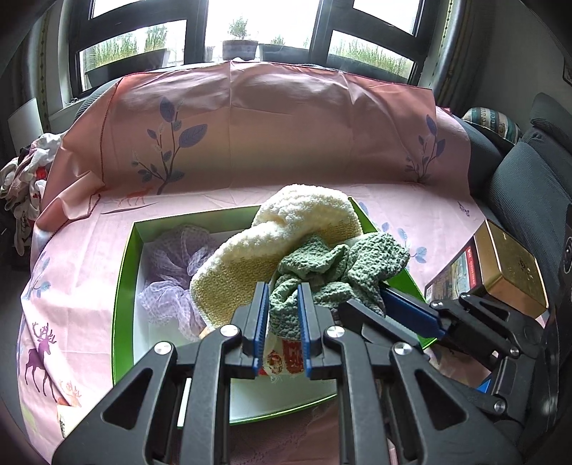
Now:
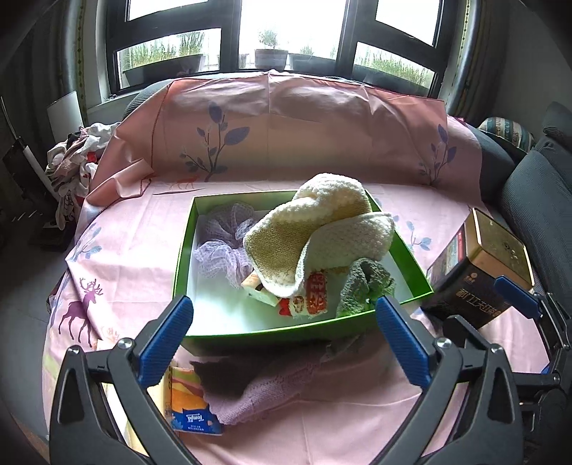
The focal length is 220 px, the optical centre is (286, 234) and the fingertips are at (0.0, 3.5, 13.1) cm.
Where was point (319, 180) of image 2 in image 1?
[288, 197]
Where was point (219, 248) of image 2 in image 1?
[167, 292]
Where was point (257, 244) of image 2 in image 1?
[208, 293]
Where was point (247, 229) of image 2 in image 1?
[201, 262]
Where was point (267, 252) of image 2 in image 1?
[221, 302]
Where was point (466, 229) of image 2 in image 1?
[478, 247]
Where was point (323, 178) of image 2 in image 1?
[292, 192]
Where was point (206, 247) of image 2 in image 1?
[151, 290]
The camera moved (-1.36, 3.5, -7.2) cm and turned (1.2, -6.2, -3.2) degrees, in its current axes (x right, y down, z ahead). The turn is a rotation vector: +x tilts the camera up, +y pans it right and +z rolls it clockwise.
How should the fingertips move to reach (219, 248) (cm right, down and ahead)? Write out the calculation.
Same point in image 1: (167, 292)
Lens distortion: too large to triangulate
Estimated depth ≈ 25.9 cm
Right of the camera ≈ -8.2 cm
Down from the camera ≈ 1.8 cm
From the fingertips = (right, down, depth) - fingertips = (-8.2, 1.8, 25.9) - (0.0, 3.5, 13.1) = (-8.2, -1.7, 12.8) cm
Between the fingers? no
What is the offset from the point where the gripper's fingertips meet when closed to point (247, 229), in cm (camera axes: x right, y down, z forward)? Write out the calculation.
Same point in image 1: (201, 262)
Lens distortion: small
Corrected for the turn = (201, 262) rotated by (-1.2, 6.2, 3.2) degrees = (226, 262)
Parallax in y = 262 - 229 = 33 px
Pixels from centre = 262 - 234 = 28 px
Depth = (focal length × move down - pixels from centre × move ahead) / parallax = (220 × 3.5 - 28 × (-7.2)) / 33 = (770 - (-201.6)) / 33 = 971.6 / 33 = 29.4 cm
Right of the camera = (x - centre x) × depth / focal length = (247 - 286) × 29.4 / 220 = -5.2 cm
Down from the camera = (y - centre y) × depth / focal length = (229 - 234) × 29.4 / 220 = -0.7 cm
From the fingertips = (right, down, depth) - fingertips = (-5.2, -0.7, 29.4) - (0.0, 3.5, 13.1) = (-5.2, -4.2, 16.3) cm
Between the fingers? no
